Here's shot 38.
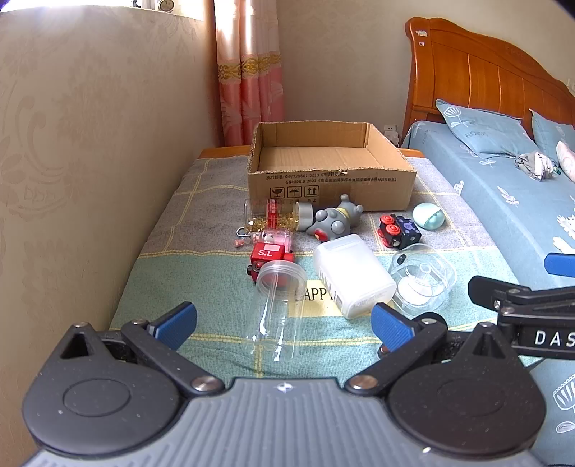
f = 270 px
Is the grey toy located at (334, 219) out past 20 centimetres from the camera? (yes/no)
yes
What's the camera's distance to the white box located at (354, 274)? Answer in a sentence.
The depth of the white box located at (354, 274) is 26.9 centimetres.
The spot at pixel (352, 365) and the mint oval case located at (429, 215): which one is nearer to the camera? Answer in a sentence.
Between the spot at pixel (352, 365) and the mint oval case located at (429, 215), the one that comes first in depth is the spot at pixel (352, 365).
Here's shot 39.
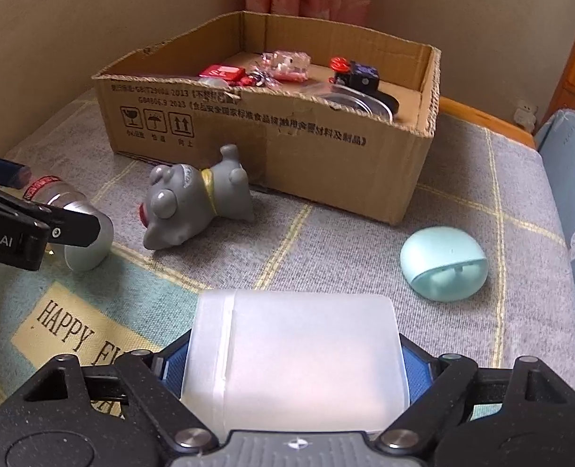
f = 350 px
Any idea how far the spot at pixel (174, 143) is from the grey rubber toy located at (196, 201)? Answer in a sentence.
The spot at pixel (174, 143) and the grey rubber toy located at (196, 201) sit about 7.7 centimetres from each other.
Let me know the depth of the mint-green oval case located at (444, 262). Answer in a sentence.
The camera sees the mint-green oval case located at (444, 262) at a depth of 19.2 centimetres.
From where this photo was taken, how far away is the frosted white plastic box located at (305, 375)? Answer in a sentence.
The depth of the frosted white plastic box located at (305, 375) is 10.1 centimetres.
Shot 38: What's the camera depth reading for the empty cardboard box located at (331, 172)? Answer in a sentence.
The estimated depth of the empty cardboard box located at (331, 172) from the camera is 36.0 centimetres.
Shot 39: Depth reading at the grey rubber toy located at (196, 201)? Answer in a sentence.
The distance between the camera and the grey rubber toy located at (196, 201) comes out to 20.1 centimetres.
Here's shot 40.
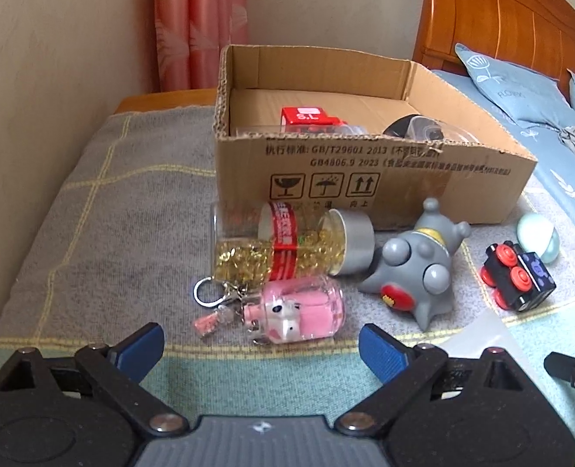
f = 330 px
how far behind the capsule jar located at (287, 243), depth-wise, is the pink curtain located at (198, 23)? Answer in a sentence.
The depth gap between the capsule jar located at (287, 243) and the farther pink curtain located at (198, 23) is 34.1 centimetres.
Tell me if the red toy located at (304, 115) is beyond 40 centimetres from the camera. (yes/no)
no
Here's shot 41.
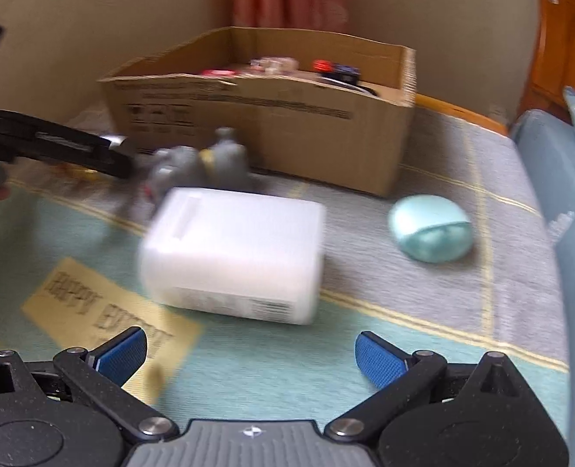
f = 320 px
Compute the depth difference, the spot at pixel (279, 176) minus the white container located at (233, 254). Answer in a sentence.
Subtracting the depth of the white container located at (233, 254) from that of the spot at pixel (279, 176) gives 12.4 centimetres.
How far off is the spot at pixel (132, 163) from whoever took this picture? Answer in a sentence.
The depth at the spot at pixel (132, 163) is 23.1 centimetres.
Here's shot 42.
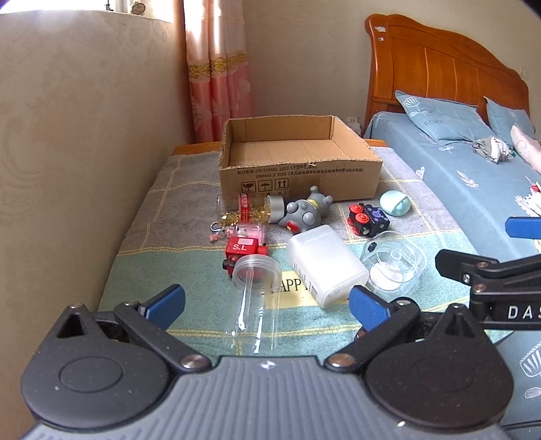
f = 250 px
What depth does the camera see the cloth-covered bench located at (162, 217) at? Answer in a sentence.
The camera sees the cloth-covered bench located at (162, 217) at a depth of 38.4 centimetres.
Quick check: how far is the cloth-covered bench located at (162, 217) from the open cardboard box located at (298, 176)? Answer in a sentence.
The Euclidean distance from the cloth-covered bench located at (162, 217) to the open cardboard box located at (298, 176) measures 22.3 centimetres.
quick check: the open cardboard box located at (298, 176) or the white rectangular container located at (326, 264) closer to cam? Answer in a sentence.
When the open cardboard box located at (298, 176) and the white rectangular container located at (326, 264) are compared by distance to the camera, the closer is the white rectangular container.
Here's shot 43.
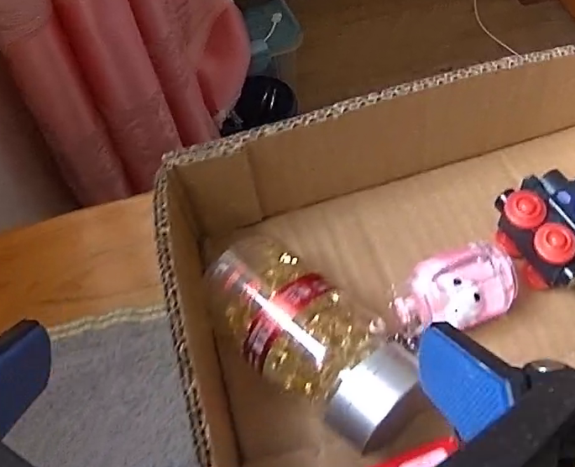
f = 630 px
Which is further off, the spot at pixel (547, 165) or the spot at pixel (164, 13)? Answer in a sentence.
Between the spot at pixel (547, 165) and the spot at pixel (164, 13), the object deeper in the scene is the spot at pixel (164, 13).
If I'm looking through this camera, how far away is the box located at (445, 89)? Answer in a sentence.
The camera sees the box located at (445, 89) at a depth of 27.1 centimetres.
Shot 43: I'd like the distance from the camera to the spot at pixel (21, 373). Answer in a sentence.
The spot at pixel (21, 373) is at a depth of 12.5 centimetres.
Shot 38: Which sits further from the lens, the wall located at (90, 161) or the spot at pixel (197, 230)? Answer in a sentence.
Between the spot at pixel (197, 230) and the wall located at (90, 161), the greater distance from the camera belongs to the spot at pixel (197, 230).
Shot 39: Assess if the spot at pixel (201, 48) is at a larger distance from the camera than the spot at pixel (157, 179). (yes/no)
yes
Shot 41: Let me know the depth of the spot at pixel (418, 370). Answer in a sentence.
Relative to the camera, the spot at pixel (418, 370) sits at a depth of 8.0 centimetres.
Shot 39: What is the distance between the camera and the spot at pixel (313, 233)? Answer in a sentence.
The depth at the spot at pixel (313, 233) is 22.9 centimetres.
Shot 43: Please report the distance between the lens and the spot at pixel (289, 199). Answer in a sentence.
Along the camera's viewing axis, the spot at pixel (289, 199) is 30.1 centimetres out.
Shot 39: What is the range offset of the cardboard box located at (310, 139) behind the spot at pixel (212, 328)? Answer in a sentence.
Measured from the camera, the cardboard box located at (310, 139) sits behind the spot at pixel (212, 328) by 9.9 centimetres.
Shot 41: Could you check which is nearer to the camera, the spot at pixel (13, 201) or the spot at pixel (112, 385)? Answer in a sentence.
Measured from the camera, the closer of the spot at pixel (13, 201) and the spot at pixel (112, 385) is the spot at pixel (112, 385).
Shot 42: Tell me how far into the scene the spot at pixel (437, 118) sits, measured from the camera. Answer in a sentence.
The camera sees the spot at pixel (437, 118) at a depth of 100.4 centimetres.
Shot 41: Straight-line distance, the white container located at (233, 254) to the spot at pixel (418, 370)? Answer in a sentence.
The distance separating the white container located at (233, 254) and the spot at pixel (418, 370) is roughly 8.1 centimetres.
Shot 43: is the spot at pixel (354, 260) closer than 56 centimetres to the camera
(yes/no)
yes
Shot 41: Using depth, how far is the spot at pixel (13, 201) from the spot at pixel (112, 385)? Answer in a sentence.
The spot at pixel (13, 201) and the spot at pixel (112, 385) are 28.8 centimetres apart.
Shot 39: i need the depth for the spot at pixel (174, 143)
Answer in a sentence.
The distance between the camera and the spot at pixel (174, 143) comes out to 25.0 centimetres.
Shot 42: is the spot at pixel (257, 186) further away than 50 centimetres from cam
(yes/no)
no
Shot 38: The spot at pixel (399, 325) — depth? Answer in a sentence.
Along the camera's viewing axis, the spot at pixel (399, 325) is 10.3 centimetres out.
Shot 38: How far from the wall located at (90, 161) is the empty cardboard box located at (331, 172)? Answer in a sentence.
A straight line from the empty cardboard box located at (331, 172) to the wall located at (90, 161) would be 31.6 centimetres long.
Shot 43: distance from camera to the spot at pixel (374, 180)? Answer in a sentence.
The distance between the camera and the spot at pixel (374, 180) comes out to 31.0 centimetres.
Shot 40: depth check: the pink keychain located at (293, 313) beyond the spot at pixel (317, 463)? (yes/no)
yes
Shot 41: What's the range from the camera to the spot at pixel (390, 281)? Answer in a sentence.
Seen from the camera, the spot at pixel (390, 281) lies at a depth of 18.4 centimetres.
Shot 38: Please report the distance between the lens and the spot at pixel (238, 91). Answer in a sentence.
From the lens, the spot at pixel (238, 91) is about 71.0 centimetres away.
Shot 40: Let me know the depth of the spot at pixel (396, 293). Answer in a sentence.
Measured from the camera, the spot at pixel (396, 293) is 17.4 centimetres away.
